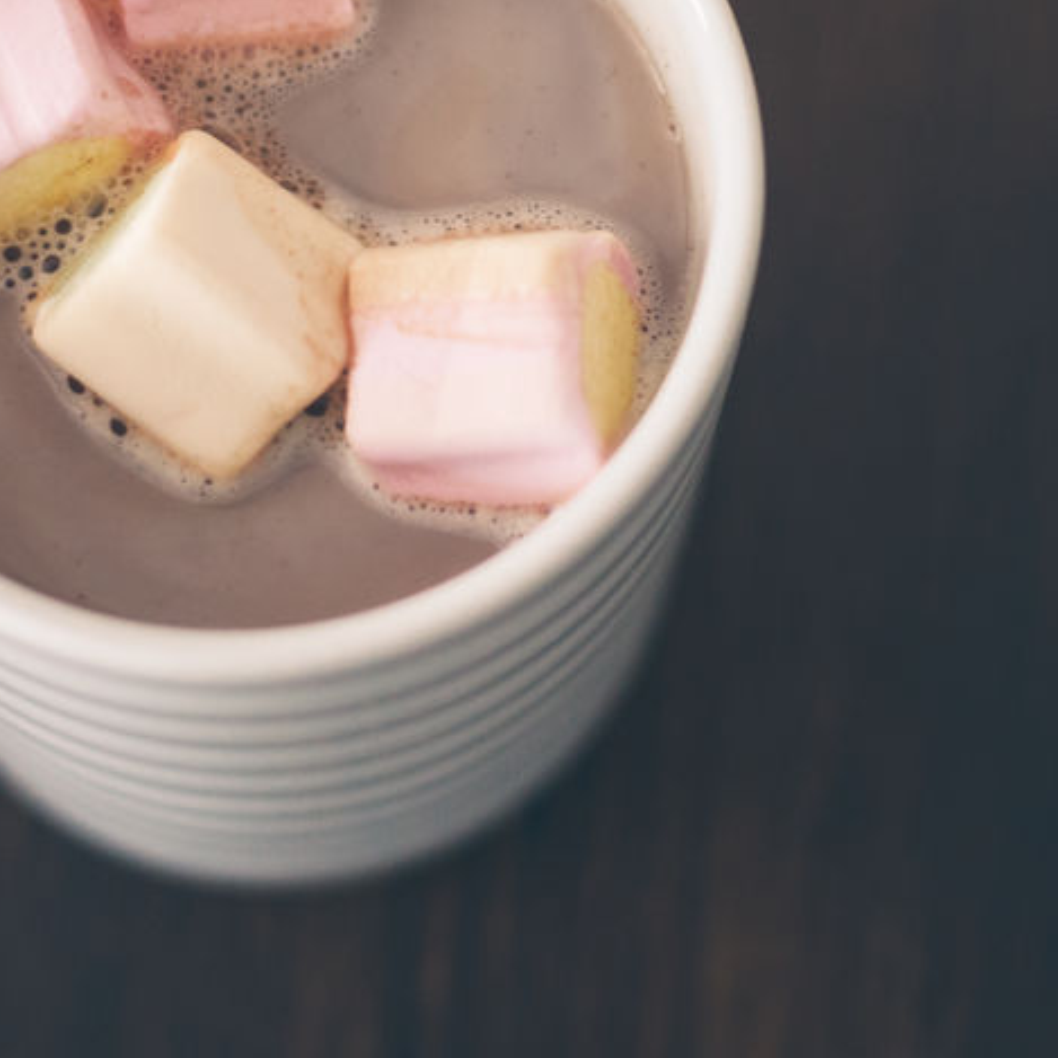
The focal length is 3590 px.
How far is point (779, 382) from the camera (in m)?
0.379
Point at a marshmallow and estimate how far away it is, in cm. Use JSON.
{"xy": [206, 307], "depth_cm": 29.2}
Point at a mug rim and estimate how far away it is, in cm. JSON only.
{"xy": [380, 621], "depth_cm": 27.4}
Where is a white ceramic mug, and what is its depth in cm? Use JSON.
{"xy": [50, 684], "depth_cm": 28.3}
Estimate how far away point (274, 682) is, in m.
0.274
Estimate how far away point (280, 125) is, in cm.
32.1
